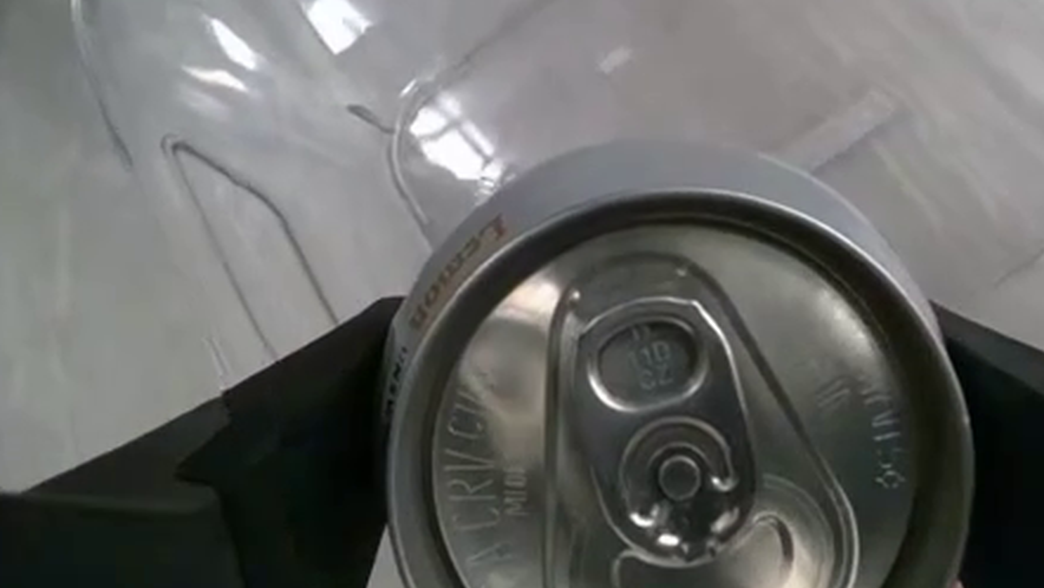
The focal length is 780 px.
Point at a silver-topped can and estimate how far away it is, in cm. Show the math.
Pixel: (676, 452)
Edge pixels: (393, 382), (952, 379)
Apparent size = √((952 - 393)² + (382 - 379)²) = 559 px
Real size ≈ 5.5 cm
Depth = focal length · real size / apparent size = 780 · 5.5 / 559 = 7.7 cm
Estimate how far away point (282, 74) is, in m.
0.26
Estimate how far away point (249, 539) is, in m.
0.06
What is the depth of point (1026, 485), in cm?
7.6
